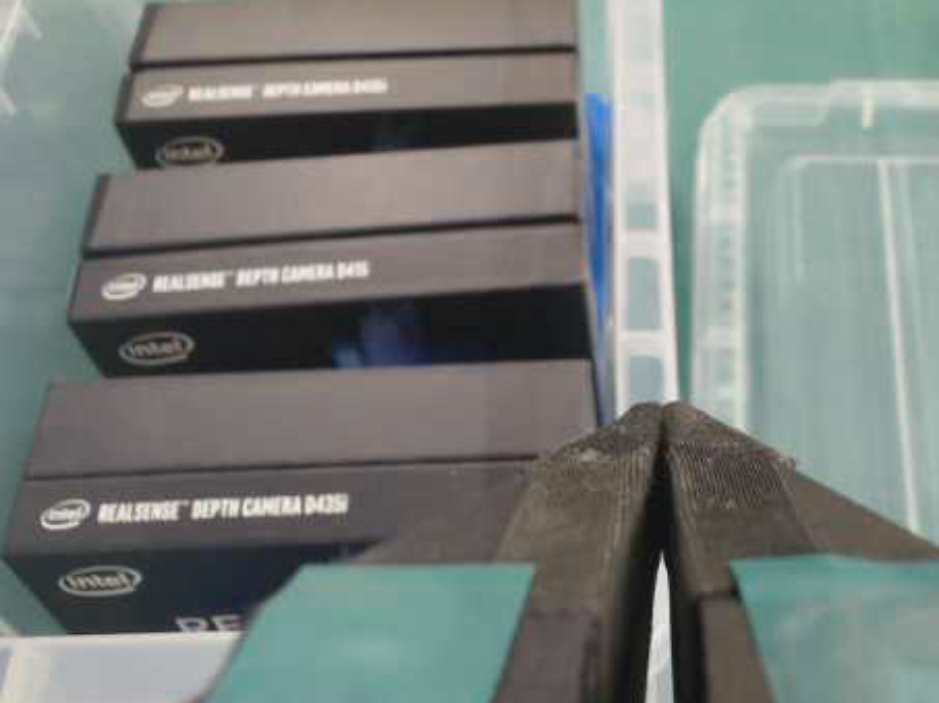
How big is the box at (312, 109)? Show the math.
True size ≈ 14.4 cm
Opposite edges: (116, 119), (578, 97)
Size in pixels = √((578 − 116)² + (119 − 97)²) = 463 px
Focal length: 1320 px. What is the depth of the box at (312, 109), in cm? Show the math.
Distance = focal length × true size ÷ size in pixels = 1320 × 14.4 ÷ 463 = 41.1 cm
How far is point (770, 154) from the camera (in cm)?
55.4
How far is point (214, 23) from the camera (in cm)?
43.5
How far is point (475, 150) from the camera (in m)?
0.40
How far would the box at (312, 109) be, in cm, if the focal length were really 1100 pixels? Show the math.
Distance = focal length × true size ÷ size in pixels = 1100 × 14.4 ÷ 463 = 34.2 cm
